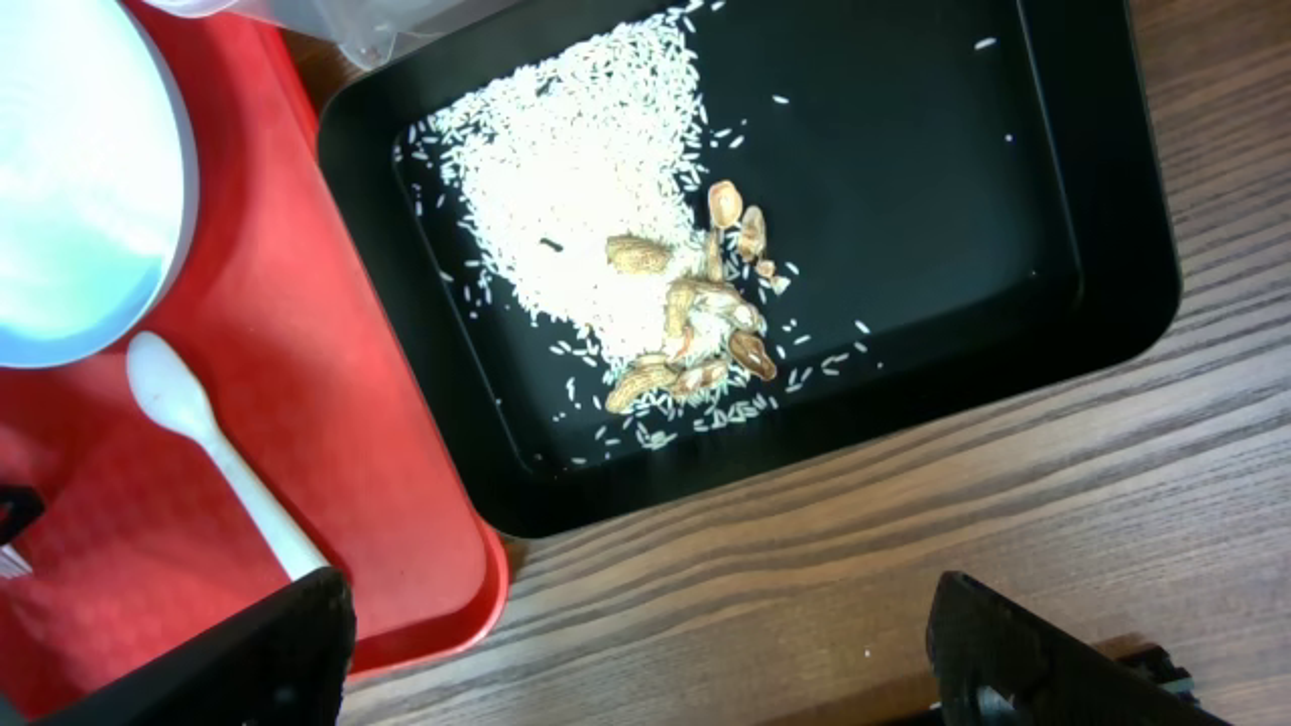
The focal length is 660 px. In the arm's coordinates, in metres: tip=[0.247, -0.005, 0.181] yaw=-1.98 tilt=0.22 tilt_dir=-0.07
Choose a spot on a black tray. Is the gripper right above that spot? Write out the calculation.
Black tray: pixel (953, 178)
Where the gripper would land: (674, 349)
Gap right in the image: about 0.106 m
Gap up in the image: about 0.069 m
Image right, in the arm's axes = (cos(yaw), sin(yaw)) = (cos(-1.98), sin(-1.98)) = (-0.398, -0.917)
Image up, in the arm's axes = (-sin(yaw), cos(yaw)) = (0.917, -0.398)
Move = gap right * image right + gap up * image up = 0.106 * (-0.398, -0.917) + 0.069 * (0.917, -0.398) = (0.021, -0.125) m
Goal = tip + move = (0.247, -0.005) + (0.021, -0.125) = (0.268, -0.130) m
Distance to move = sqrt(0.021^2 + (-0.125)^2) = 0.127 m
Lined up (within 0.02 m)? 0.127 >= 0.02, so no
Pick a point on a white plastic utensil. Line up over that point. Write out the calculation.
White plastic utensil: pixel (172, 400)
Where the gripper would land: (674, 349)
Gap right in the image: about -0.231 m
Gap up in the image: about -0.029 m
Image right, in the arm's axes = (cos(yaw), sin(yaw)) = (cos(-1.98), sin(-1.98)) = (-0.398, -0.917)
Image up, in the arm's axes = (-sin(yaw), cos(yaw)) = (0.917, -0.398)
Move = gap right * image right + gap up * image up = -0.231 * (-0.398, -0.917) + (-0.029) * (0.917, -0.398) = (0.065, 0.223) m
Goal = tip + move = (0.247, -0.005) + (0.065, 0.223) = (0.312, 0.218) m
Distance to move = sqrt(0.065^2 + 0.223^2) = 0.232 m
Lined up to begin with (within 0.02 m)? 0.232 >= 0.02, so no
